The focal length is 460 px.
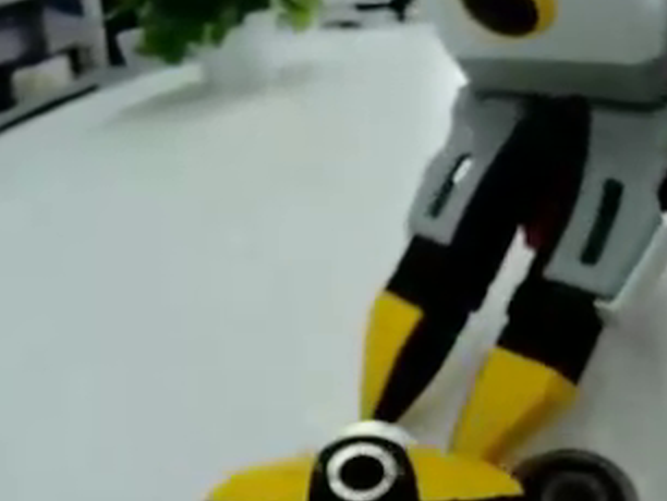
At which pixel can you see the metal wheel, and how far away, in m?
(362, 473), 0.121 m

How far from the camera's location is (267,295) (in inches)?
9.26

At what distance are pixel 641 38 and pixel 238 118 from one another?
1.719ft

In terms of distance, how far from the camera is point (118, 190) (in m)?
0.40

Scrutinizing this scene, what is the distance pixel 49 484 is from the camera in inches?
5.47

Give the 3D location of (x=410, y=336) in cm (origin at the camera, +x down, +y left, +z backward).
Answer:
(2.7, -2.4, -14.3)

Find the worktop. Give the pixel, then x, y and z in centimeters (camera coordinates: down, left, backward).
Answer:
(77, 360), at (5.5, 12.8, -20.1)

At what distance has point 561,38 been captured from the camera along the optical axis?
10.3 centimetres

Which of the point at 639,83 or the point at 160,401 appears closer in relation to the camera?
the point at 639,83

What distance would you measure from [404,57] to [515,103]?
0.80 metres

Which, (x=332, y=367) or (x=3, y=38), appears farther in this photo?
(x=3, y=38)

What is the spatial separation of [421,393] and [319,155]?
0.935 ft

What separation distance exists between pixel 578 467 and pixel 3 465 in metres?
0.22

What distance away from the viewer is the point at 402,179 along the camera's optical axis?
13.42 inches

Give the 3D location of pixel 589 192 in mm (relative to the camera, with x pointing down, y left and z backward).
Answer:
(-16, -72, -116)

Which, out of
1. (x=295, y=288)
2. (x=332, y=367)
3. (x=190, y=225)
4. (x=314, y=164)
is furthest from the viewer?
(x=314, y=164)

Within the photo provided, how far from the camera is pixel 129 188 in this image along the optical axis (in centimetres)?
39.5

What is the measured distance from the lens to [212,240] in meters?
0.29

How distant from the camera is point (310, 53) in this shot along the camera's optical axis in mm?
1046
